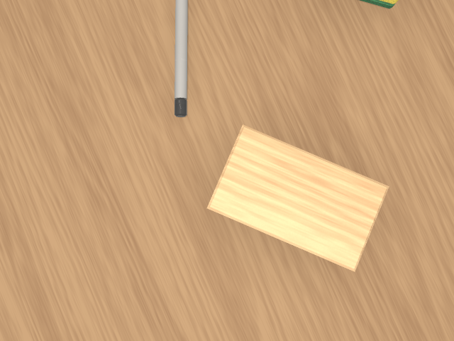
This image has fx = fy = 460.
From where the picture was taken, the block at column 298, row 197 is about 27 cm away.
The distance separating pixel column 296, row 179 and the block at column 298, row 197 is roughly 1 cm.
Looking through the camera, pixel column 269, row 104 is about 30 cm away.
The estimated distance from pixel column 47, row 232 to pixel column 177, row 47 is 14 cm.
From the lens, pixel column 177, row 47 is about 30 cm away.
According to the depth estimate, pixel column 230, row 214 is 26 cm from the camera.
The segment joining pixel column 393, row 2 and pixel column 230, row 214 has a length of 17 cm.
